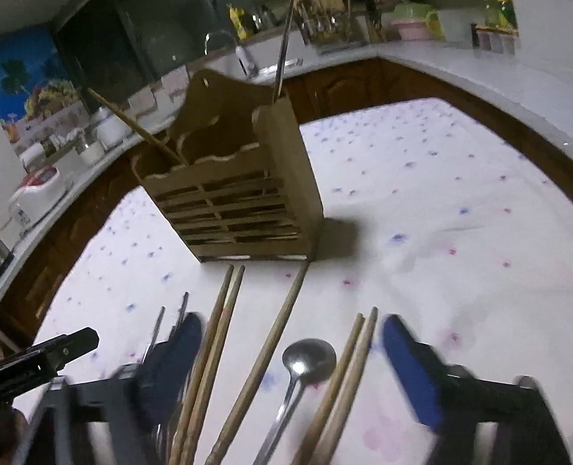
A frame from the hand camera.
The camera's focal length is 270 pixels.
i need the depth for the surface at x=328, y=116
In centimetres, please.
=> Estimated at 116.5 cm.
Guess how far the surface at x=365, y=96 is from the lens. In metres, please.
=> It's roughly 1.086 m from the lens.
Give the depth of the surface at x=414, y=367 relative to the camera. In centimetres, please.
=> Close to 8.4 cm.
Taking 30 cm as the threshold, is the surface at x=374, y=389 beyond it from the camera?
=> No
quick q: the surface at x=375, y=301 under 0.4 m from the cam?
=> Yes
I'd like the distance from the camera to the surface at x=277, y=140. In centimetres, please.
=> The surface at x=277, y=140 sits about 18.7 cm away.
